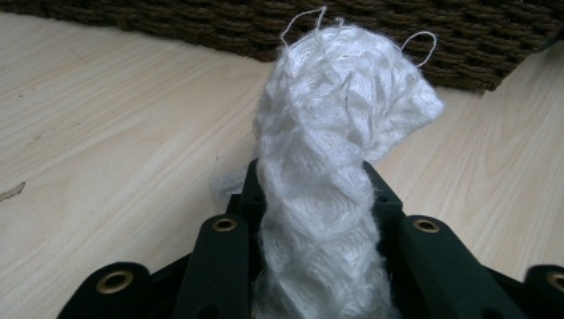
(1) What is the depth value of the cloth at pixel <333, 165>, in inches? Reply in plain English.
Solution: That's 2.7 in.
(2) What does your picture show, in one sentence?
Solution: Your dark gripper is around a white knitted piece of fabric above a light wood-grain surface, with a brown woven object behind.
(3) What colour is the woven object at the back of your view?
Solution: Dark brown
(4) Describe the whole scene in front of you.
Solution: A bunched-up white knitted item with a few loose threads is between the dark jaws of your gripper. It rests over a pale surface with a wood-grain pattern. Behind it is something dark brown and woven, like the side of a basket.
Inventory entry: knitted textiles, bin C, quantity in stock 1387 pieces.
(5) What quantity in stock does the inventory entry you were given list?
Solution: The entry lists 1387 pieces in stock.
